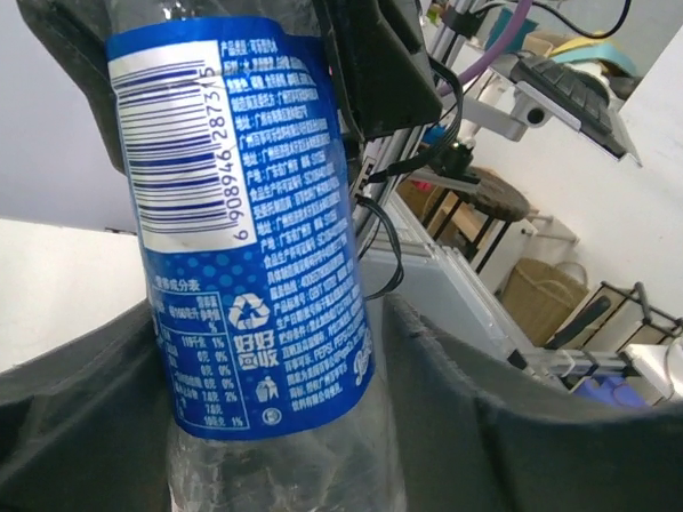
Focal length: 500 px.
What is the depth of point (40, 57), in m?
0.593
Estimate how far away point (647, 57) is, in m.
2.187
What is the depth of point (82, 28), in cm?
8.8
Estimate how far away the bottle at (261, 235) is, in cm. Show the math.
Actual size ≈ 4.2 cm
Endpoints: (143, 253), (351, 223)
Apparent size = √((351 - 143)² + (253 - 223)²) = 210 px
Depth = focal length × actual size / apparent size = 500 × 4.2 / 210 = 10.0 cm
